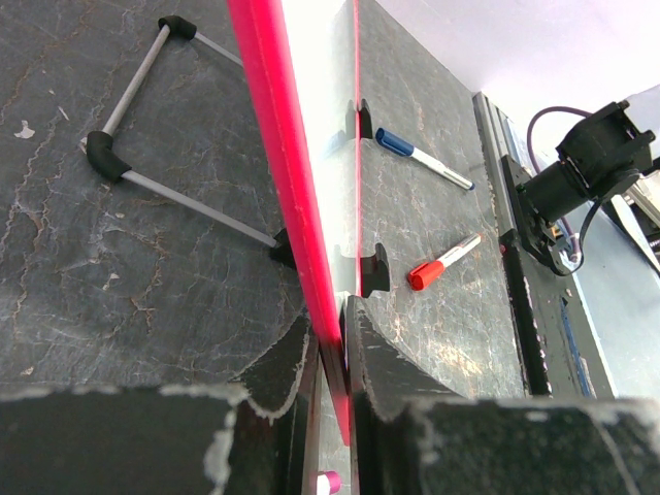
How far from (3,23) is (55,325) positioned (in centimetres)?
16.0

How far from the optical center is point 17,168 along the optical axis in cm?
18.4

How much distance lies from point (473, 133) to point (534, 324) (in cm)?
31.4

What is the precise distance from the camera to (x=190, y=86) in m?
0.281

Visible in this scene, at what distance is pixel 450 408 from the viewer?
0.110 feet

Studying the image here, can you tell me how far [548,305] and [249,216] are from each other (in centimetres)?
33.8

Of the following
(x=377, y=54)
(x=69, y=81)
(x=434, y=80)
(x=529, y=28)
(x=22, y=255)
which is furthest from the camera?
(x=529, y=28)

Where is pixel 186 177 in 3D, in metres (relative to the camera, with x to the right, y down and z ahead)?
(-0.076, -0.037, 0.239)

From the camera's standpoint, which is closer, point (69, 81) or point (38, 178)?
point (38, 178)

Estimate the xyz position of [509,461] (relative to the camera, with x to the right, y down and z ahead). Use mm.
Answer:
(13, 15, 31)

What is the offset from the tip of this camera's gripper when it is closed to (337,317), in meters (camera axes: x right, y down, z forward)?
(0.000, -0.002, -0.038)

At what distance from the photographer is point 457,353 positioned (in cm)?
30.7

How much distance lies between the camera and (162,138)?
24.3cm

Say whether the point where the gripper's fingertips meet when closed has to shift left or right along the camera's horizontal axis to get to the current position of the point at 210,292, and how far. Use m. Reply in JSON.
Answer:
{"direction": "left", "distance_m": 0.057}

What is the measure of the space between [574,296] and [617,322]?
11.5 cm

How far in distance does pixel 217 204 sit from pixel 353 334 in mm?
155

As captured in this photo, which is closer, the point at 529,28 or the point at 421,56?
the point at 421,56

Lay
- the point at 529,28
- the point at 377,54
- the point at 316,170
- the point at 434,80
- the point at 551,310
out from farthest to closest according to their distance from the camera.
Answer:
the point at 529,28, the point at 434,80, the point at 377,54, the point at 551,310, the point at 316,170

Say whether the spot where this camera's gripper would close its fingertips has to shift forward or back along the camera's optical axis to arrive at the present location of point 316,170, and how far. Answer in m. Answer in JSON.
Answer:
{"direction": "back", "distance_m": 0.067}

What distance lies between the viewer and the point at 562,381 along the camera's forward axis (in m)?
0.379

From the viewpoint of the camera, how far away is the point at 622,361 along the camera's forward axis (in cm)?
49.9

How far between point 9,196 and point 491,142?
1.983ft

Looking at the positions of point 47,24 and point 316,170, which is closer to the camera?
point 316,170

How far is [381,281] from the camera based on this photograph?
260mm

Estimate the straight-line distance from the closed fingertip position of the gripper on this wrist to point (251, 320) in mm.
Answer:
79

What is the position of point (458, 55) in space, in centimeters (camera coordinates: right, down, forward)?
(21.8, -32.6, 74.9)

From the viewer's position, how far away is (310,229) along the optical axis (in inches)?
3.24
